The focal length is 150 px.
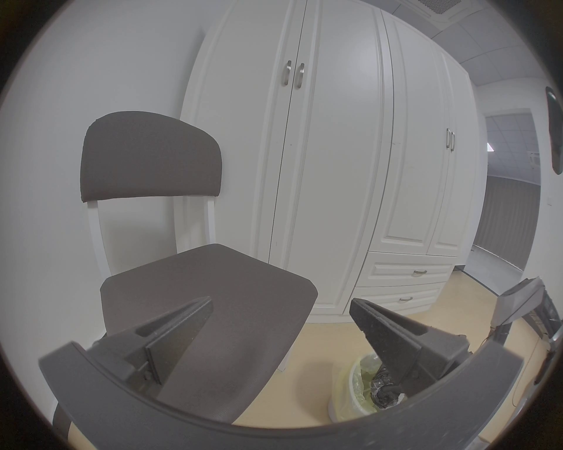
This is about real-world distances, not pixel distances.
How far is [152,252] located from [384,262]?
1100mm

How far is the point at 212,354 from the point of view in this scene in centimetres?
15.2

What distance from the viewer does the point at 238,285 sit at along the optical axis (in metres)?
0.304

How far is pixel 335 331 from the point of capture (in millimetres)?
657

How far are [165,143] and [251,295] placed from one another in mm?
400

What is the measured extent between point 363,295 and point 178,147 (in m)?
0.916

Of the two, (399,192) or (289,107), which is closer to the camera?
(289,107)

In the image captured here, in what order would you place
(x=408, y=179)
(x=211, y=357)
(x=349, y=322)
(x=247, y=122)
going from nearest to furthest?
(x=211, y=357), (x=247, y=122), (x=408, y=179), (x=349, y=322)

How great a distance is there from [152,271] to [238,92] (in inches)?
23.47

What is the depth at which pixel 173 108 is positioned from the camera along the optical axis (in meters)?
0.524

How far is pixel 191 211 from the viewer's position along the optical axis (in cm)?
52.2

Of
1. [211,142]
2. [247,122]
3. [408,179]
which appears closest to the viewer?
[211,142]

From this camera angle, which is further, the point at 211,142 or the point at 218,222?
the point at 218,222

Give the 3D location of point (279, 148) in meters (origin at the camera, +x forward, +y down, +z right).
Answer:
(0.467, -0.252, -0.005)

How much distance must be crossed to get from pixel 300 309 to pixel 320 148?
1.546ft

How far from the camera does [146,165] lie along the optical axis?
25.5 cm

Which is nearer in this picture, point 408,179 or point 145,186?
point 145,186

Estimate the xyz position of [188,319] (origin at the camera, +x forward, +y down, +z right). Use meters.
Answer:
(0.063, 0.048, -0.047)

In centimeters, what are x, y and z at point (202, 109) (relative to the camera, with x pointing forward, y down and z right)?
(41.9, -41.1, -27.7)

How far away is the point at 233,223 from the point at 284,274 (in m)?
0.277

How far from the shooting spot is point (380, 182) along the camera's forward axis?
1.633 ft

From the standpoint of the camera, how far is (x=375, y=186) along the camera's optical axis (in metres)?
0.502

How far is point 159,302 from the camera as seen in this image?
0.682 ft
